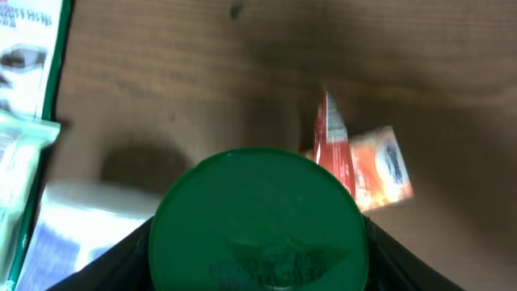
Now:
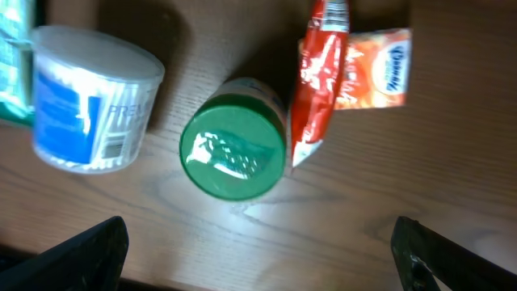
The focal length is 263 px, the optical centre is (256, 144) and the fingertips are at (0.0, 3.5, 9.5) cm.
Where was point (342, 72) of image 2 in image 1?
[354, 177]
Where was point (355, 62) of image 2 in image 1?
[359, 166]
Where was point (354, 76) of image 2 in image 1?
[362, 178]
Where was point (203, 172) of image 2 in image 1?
out of view
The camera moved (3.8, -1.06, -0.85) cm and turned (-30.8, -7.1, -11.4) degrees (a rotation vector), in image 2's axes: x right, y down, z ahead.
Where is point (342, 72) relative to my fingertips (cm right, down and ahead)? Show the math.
Match in image 1: (354, 177)
Lens distortion: small
With the camera's turn undone = (354, 177) rotated by (30.8, 7.1, 11.4) degrees = (407, 53)
Disparity in x = 407 − 342 = 65 px
Pixels from centre = 407 − 256 = 151 px
Depth = (focal length × move right − pixels from centre × move ahead) ÷ disparity = (263 × 3.8 − 151 × (-0.85)) ÷ 65 = (999.4 − (-128.35)) ÷ 65 = 1127.75 ÷ 65 = 17.4 cm
Right of the camera = (x − centre x) × depth ÷ focal length = (342 − 256) × 17.4 ÷ 263 = 5.7 cm
Down from the camera = (y − centre y) × depth ÷ focal length = (72 − 144) × 17.4 ÷ 263 = -4.8 cm
Offset = (right, down, depth) − fingertips = (5.7, -4.8, 17.4) − (0.0, 3.5, 9.5) = (5.7, -8.3, 7.9) cm
If I closed now, would that point be between the fingertips? no
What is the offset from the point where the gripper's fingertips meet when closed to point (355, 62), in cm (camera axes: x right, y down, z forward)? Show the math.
Match in image 1: (359, 166)
Lens distortion: small
With the camera's turn undone = (359, 166) rotated by (30.8, 7.1, 11.4) degrees = (418, 42)
Disparity in x = 418 − 355 = 63 px
Pixels from centre = 418 − 256 = 162 px
Depth = (focal length × move right − pixels from centre × move ahead) ÷ disparity = (263 × 3.8 − 162 × (-0.85)) ÷ 63 = (999.4 − (-137.7)) ÷ 63 = 1137.1 ÷ 63 = 18.0 cm
Right of the camera = (x − centre x) × depth ÷ focal length = (355 − 256) × 18.0 ÷ 263 = 6.8 cm
Down from the camera = (y − centre y) × depth ÷ focal length = (62 − 144) × 18.0 ÷ 263 = -5.6 cm
Offset = (right, down, depth) − fingertips = (6.8, -5.6, 18.0) − (0.0, 3.5, 9.5) = (6.8, -9.1, 8.5) cm
If I closed now, would that point be between the fingertips? no
